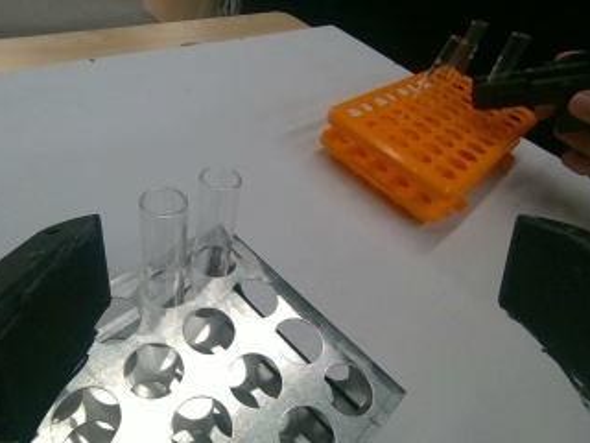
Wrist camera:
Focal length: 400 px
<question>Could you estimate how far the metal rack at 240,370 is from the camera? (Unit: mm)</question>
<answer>135 mm</answer>
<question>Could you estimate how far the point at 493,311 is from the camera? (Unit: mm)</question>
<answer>299 mm</answer>
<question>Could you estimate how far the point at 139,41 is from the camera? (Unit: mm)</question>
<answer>473 mm</answer>
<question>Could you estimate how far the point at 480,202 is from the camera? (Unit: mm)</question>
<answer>393 mm</answer>
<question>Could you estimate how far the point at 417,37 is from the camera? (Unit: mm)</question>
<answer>1148 mm</answer>
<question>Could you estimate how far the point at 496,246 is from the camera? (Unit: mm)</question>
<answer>354 mm</answer>
